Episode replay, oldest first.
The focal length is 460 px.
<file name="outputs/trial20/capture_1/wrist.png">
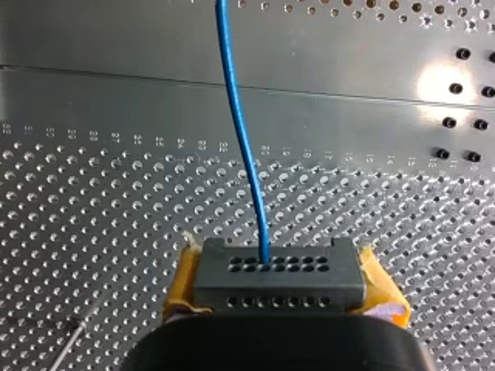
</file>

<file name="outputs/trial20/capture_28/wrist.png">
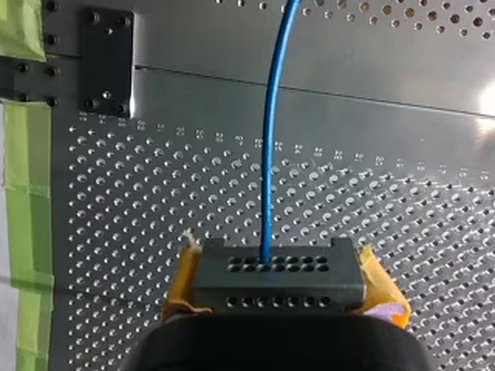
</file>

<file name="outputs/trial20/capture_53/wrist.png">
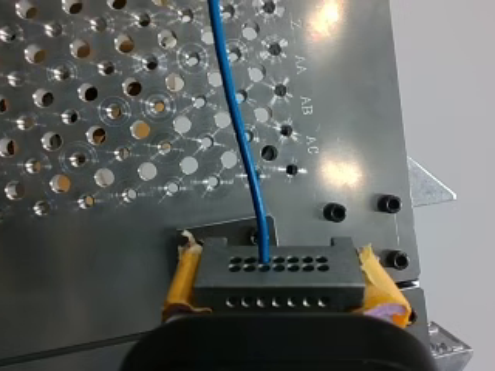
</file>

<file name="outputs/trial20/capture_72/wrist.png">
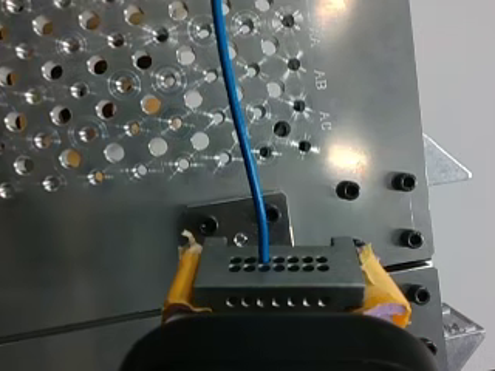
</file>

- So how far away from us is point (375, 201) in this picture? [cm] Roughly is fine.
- about 23 cm
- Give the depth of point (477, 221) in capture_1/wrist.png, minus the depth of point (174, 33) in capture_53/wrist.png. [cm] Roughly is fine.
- 22 cm
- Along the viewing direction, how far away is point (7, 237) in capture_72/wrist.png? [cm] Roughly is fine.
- about 22 cm
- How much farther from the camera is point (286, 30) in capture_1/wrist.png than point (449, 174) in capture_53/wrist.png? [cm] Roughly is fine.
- 12 cm
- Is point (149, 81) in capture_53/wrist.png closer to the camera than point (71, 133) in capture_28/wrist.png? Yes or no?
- yes
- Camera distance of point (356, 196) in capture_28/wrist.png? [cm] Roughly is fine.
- about 46 cm
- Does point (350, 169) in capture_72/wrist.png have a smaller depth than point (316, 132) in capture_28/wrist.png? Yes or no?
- yes
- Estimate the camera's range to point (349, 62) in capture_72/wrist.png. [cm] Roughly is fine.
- about 23 cm
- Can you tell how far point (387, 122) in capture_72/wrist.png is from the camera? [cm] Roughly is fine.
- about 23 cm
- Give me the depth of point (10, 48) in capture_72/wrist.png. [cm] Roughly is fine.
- about 22 cm
